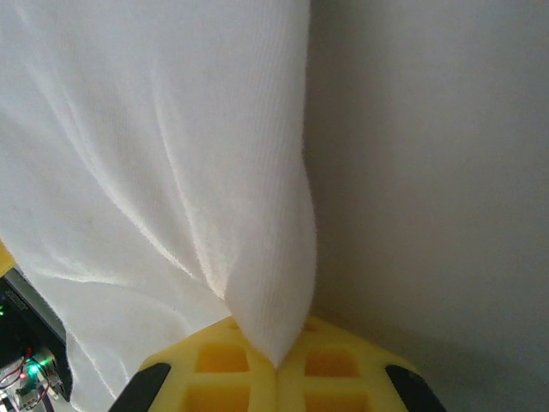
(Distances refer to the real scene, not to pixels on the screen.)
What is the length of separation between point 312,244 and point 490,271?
0.03 meters

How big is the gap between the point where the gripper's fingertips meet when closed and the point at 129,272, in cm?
7.2

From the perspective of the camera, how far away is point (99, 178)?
12.2 cm

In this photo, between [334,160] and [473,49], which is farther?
[334,160]

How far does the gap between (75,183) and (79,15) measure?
0.210 ft

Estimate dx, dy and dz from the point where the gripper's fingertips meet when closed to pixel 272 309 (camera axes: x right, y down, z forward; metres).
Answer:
(-0.001, -0.012, -0.023)

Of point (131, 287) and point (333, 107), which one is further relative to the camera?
point (131, 287)

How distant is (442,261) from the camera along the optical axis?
0.07 m

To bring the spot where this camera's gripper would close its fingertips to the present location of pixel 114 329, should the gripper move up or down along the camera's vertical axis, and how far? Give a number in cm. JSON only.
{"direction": "down", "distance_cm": 2.4}

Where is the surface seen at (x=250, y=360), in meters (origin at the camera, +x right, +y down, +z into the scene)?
(-0.004, 0.030, 0.066)

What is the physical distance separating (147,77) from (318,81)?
0.05 meters

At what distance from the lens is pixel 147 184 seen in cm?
10.6

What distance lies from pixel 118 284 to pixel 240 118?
0.348ft

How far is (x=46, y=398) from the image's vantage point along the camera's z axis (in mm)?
352

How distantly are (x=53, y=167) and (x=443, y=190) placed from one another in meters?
0.15

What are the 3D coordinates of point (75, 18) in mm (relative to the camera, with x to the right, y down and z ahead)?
(-62, -59, 105)

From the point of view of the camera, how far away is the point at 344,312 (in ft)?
0.28

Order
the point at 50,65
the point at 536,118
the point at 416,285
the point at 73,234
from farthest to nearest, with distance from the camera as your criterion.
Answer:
the point at 73,234 → the point at 50,65 → the point at 416,285 → the point at 536,118

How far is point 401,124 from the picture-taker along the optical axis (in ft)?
0.21

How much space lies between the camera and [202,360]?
0.07m

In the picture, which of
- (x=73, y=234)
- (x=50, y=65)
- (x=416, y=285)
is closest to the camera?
(x=416, y=285)

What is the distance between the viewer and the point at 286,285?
2.76 inches

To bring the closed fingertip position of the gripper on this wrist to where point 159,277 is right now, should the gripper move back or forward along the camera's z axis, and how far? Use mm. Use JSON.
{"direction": "forward", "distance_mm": 29}

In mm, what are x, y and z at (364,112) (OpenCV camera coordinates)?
(18, -18, 66)

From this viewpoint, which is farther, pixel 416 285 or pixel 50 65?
pixel 50 65

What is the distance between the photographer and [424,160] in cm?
6.2

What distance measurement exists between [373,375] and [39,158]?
0.512ft
